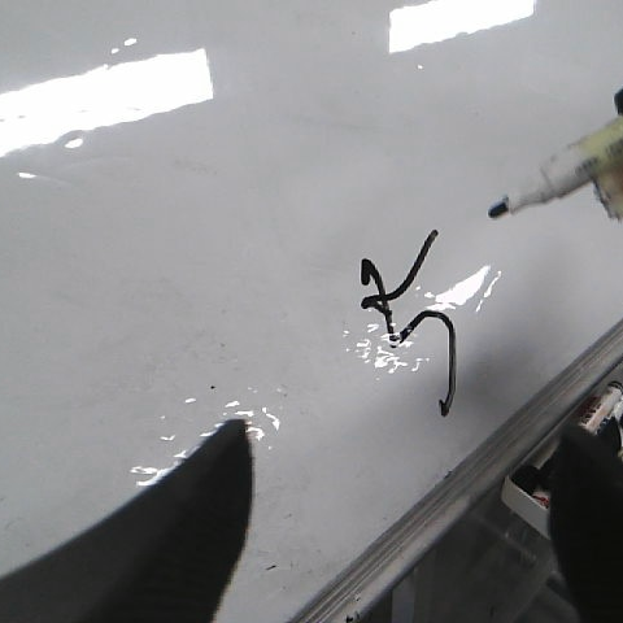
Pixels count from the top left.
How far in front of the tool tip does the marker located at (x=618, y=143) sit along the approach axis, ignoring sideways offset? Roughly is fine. 13 cm
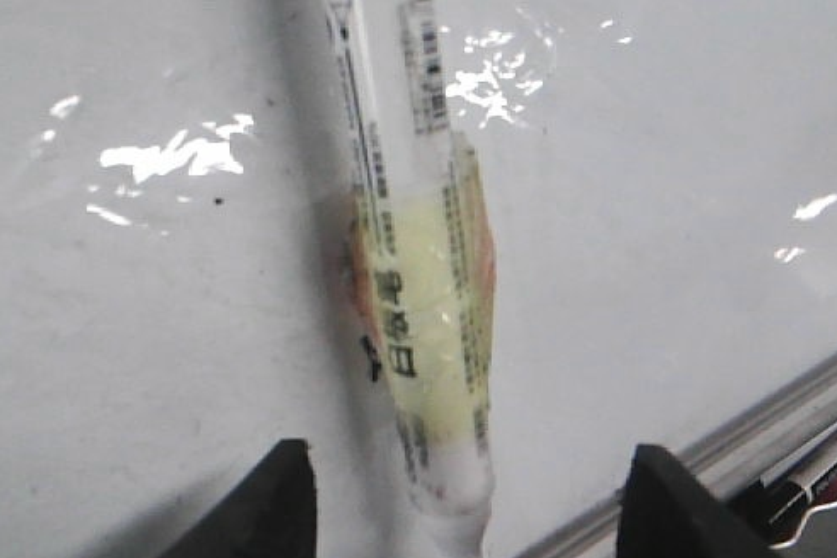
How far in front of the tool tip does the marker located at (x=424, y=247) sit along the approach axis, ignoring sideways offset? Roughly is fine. 3 cm
